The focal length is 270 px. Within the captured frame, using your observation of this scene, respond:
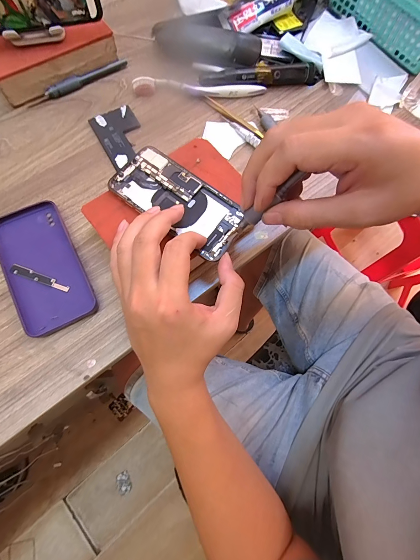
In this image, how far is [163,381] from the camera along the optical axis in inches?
9.61

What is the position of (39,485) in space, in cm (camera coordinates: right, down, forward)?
(-52.2, 62.7, 83.2)

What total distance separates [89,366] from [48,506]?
2.938ft

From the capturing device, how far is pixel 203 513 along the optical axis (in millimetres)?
260

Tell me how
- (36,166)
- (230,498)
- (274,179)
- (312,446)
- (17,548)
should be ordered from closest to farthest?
(274,179) → (230,498) → (36,166) → (312,446) → (17,548)

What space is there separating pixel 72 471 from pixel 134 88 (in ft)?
3.409

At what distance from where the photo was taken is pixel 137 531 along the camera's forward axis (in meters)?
0.826

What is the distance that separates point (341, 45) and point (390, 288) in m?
0.933

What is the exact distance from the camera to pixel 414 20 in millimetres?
365

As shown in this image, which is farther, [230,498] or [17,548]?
[17,548]

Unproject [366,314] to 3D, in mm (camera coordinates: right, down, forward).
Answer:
(259, 57, 450)

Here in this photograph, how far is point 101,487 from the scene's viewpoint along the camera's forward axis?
85.1 centimetres

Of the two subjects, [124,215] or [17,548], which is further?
[17,548]

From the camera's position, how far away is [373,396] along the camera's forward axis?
339 millimetres

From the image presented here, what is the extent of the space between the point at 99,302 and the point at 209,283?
121 millimetres

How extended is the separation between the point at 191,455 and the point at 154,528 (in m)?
0.839

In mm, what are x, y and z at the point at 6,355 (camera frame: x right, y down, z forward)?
(-202, 75, 270)

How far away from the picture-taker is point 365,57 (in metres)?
0.408

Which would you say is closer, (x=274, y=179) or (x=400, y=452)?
(x=274, y=179)

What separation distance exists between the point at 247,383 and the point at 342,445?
17.2cm

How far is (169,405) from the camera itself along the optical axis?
0.247 meters

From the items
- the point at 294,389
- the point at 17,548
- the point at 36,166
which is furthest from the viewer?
the point at 17,548

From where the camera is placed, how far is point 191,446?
0.828 feet
